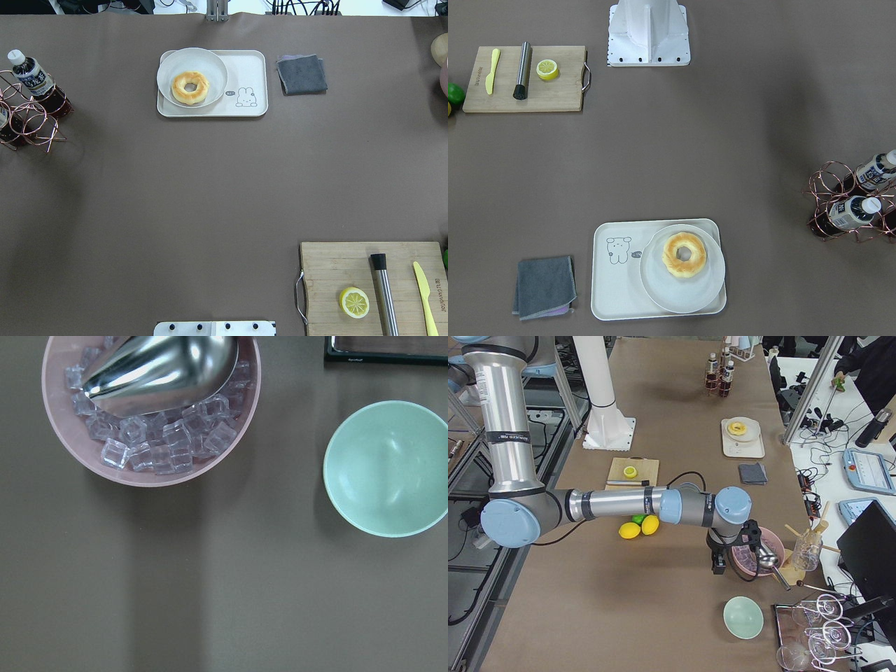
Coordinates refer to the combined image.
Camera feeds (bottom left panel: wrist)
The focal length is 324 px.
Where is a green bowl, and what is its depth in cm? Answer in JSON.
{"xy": [388, 468], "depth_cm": 37.1}
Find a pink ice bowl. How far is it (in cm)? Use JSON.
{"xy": [150, 468], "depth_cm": 34.1}
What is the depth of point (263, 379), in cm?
38.3
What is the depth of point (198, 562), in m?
0.387
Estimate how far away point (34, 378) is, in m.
0.395
